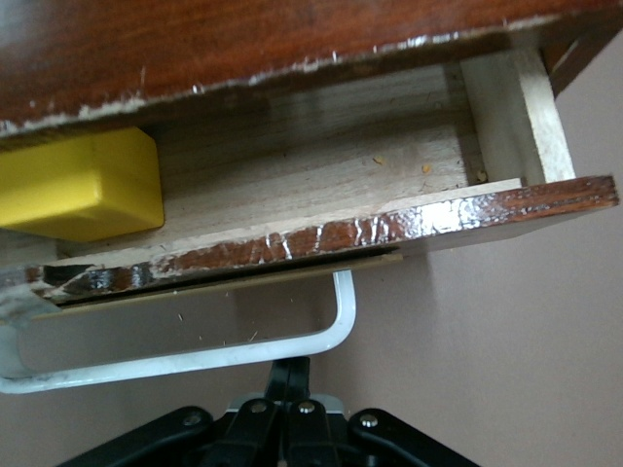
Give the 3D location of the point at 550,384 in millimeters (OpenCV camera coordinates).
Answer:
(175, 109, 277)

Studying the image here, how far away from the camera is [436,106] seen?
17.4cm

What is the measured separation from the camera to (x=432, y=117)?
0.174 metres

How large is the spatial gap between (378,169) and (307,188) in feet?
0.113

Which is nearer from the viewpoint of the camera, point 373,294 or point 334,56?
point 334,56

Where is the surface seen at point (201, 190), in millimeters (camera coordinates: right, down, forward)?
(-56, -24, 187)

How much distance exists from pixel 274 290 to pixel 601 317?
0.250 metres

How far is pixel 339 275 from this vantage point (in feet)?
0.545

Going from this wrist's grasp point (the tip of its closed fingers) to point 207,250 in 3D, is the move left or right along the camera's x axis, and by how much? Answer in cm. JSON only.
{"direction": "left", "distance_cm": 2.2}

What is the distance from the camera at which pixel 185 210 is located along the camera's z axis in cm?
18.7

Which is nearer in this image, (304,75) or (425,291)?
(304,75)

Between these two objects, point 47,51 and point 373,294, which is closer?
point 47,51

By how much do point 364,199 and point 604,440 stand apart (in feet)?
0.859

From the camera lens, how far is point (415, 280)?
0.299 m

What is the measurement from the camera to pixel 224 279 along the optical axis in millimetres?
136

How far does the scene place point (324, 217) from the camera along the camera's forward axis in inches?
4.45

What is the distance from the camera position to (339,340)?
0.519 feet

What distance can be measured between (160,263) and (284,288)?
7.88 inches

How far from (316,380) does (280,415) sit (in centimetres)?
19.0

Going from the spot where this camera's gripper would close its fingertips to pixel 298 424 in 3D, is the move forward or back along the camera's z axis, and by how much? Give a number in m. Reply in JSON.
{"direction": "back", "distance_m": 0.057}

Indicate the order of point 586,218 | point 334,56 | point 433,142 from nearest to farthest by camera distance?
point 334,56
point 433,142
point 586,218

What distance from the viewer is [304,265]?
0.129 metres

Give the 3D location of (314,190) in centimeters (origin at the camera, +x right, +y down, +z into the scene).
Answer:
(0.0, -2.3, 17.9)

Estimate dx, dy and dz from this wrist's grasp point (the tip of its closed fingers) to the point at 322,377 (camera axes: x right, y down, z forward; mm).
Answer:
(17, 48, 135)

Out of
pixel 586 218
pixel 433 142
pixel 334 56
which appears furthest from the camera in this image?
pixel 586 218

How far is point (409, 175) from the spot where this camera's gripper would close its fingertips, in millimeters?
106

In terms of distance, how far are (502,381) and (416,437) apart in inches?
8.68
